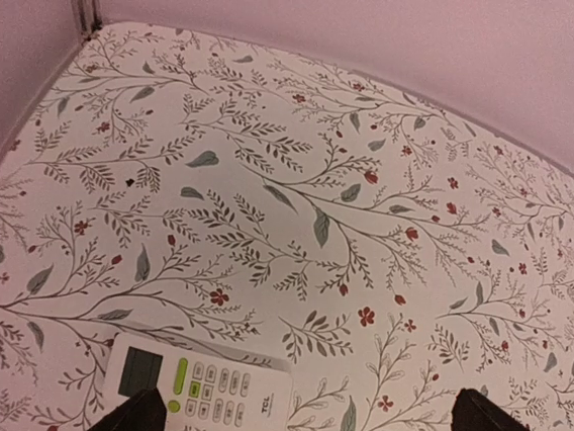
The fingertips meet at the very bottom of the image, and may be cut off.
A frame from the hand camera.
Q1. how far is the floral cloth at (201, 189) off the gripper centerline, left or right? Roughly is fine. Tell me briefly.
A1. Around 10 cm to the left.

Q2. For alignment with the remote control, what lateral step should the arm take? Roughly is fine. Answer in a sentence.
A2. That's 7 cm to the left.

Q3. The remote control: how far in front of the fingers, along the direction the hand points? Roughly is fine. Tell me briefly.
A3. Something like 9 cm.

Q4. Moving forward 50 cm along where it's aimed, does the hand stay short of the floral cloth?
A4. No

